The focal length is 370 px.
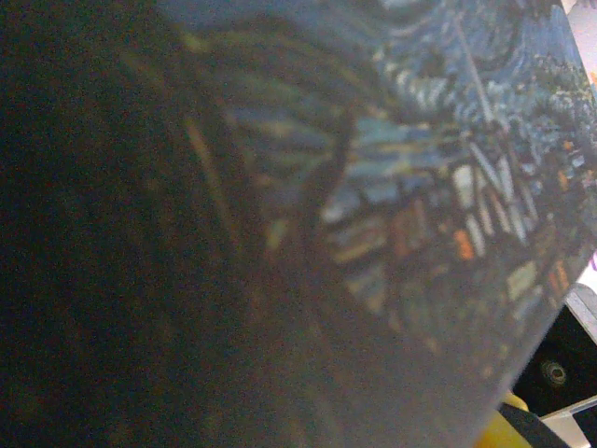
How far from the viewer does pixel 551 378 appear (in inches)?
5.57

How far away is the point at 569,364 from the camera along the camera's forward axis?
13.8 cm

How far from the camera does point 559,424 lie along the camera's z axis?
138mm

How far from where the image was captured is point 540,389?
0.475 feet

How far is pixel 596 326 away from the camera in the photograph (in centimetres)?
13.6

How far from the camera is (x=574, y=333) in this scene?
0.14m
